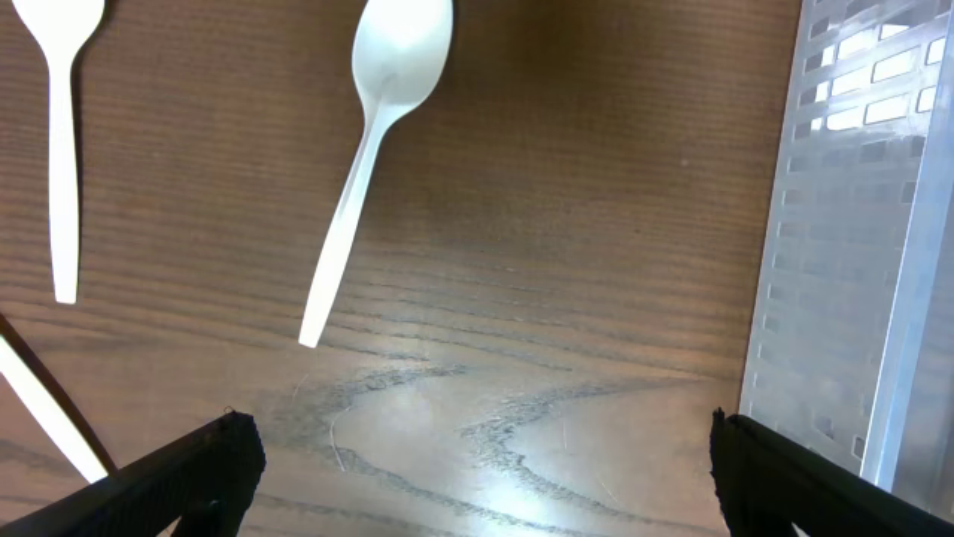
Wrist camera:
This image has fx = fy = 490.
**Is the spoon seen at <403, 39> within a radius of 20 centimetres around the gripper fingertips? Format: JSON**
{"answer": true}

